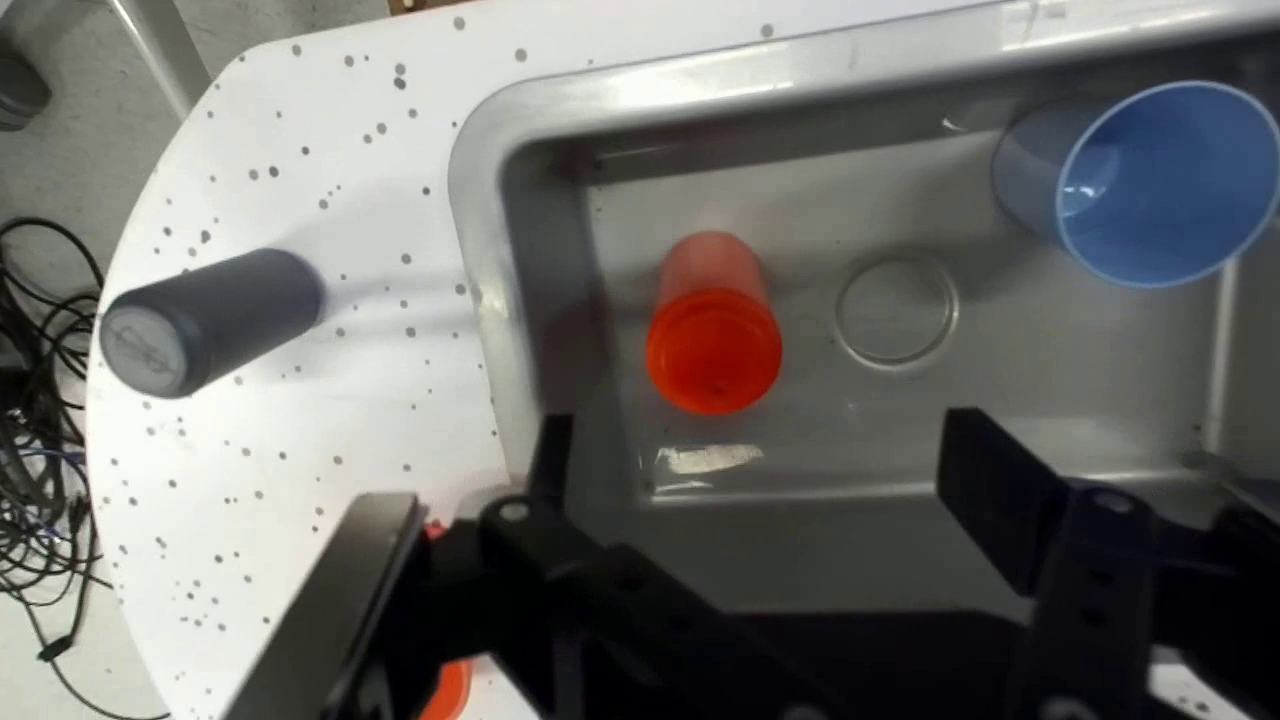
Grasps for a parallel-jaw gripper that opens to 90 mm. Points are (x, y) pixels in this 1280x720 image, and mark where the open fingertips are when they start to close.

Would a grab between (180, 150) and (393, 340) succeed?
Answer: No

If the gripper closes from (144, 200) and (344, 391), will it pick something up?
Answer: Yes

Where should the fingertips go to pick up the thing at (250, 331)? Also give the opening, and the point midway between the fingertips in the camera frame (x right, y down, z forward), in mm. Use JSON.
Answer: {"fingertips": [[182, 227], [278, 393]], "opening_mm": 49, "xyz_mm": [-109, -13, 197]}

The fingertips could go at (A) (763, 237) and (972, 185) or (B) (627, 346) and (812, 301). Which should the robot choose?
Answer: B

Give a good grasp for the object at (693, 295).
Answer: [[622, 304], [818, 336]]

